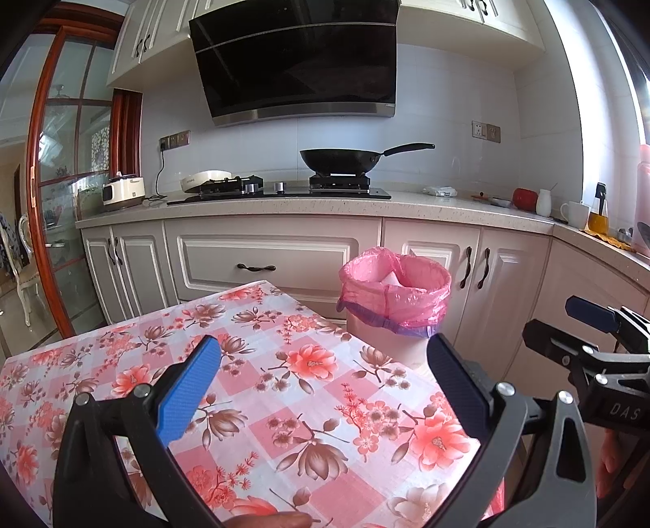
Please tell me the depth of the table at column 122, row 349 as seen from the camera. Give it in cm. 33.5 cm.
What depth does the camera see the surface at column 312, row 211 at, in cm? 64.8 cm.
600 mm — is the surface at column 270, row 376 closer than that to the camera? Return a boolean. True
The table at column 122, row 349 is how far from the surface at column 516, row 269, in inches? 41.0 in.
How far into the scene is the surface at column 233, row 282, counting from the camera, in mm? 799 mm.
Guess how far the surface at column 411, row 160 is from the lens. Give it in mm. 1087 mm.
